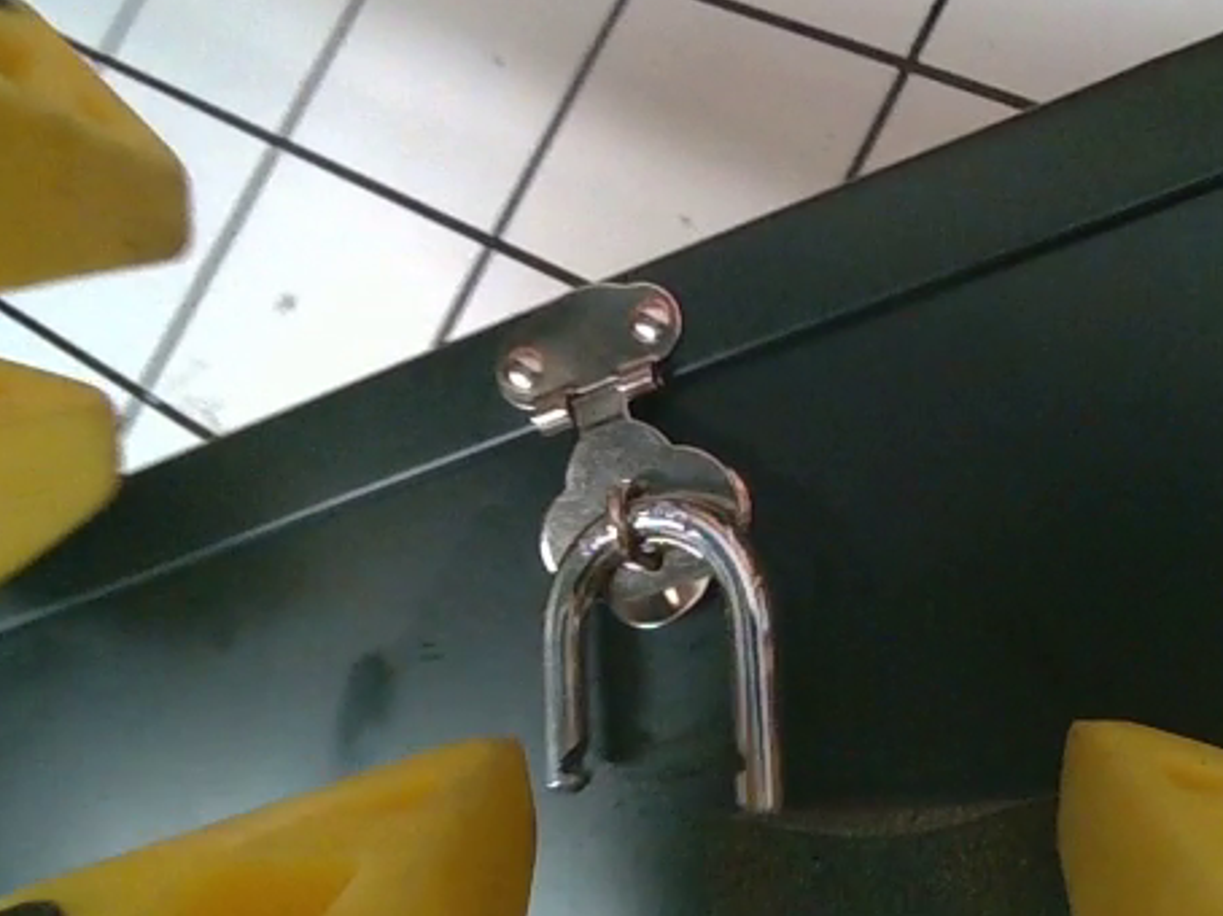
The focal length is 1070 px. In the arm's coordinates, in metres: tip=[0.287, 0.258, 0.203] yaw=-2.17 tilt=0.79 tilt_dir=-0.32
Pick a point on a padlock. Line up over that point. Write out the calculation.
Padlock: at (769, 666)
Going straight down, the gripper lands at: (819, 778)
Error right in the picture ≈ -0.005 m
Error up in the picture ≈ 0.010 m
Picture right, in the arm's axes = (cos(yaw), sin(yaw)) = (cos(-2.17), sin(-2.17)) = (-0.564, -0.826)
Picture up, in the arm's axes = (-sin(yaw), cos(yaw)) = (0.826, -0.564)
Move = error right × picture right + error up × picture up = -0.005 × (-0.564, -0.826) + 0.010 × (0.826, -0.564) = (0.011, -0.002) m
New position = tip + move = (0.287, 0.258) + (0.011, -0.002) = (0.298, 0.256) m
Distance to move = √(0.011² + (-0.002)²) = 0.011 m
Already lined up (within 0.02 m)? 0.011 < 0.02, so yes
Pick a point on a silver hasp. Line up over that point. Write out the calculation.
Silver hasp: at (593, 351)
Going straight down, the gripper lands at: (819, 778)
Error right in the picture ≈ -0.025 m
Error up in the picture ≈ 0.045 m
Picture right, in the arm's axes = (cos(yaw), sin(yaw)) = (cos(-2.17), sin(-2.17)) = (-0.564, -0.826)
Picture up, in the arm's axes = (-sin(yaw), cos(yaw)) = (0.826, -0.564)
Move = error right × picture right + error up × picture up = -0.025 × (-0.564, -0.826) + 0.045 × (0.826, -0.564) = (0.051, -0.005) m
New position = tip + move = (0.287, 0.258) + (0.051, -0.005) = (0.338, 0.253) m
Distance to move = √(0.051² + (-0.005)²) = 0.051 m
Already lined up (within 0.02 m)? 0.051 ≥ 0.02, so no
